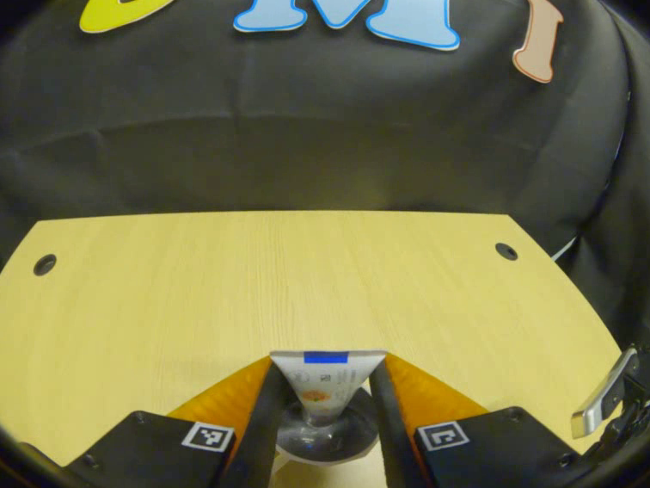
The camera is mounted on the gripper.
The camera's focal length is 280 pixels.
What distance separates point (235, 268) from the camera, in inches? Somewhere near 15.3 inches.
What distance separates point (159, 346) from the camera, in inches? Somewhere near 10.3 inches.
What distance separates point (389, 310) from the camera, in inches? Somewhere near 14.2 inches.
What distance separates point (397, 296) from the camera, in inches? Somewhere near 15.0 inches.
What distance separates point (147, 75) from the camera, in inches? Somewhere near 13.1 inches.
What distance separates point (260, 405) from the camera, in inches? Somewhere near 3.7 inches.
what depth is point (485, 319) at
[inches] Estimated at 13.9 inches.
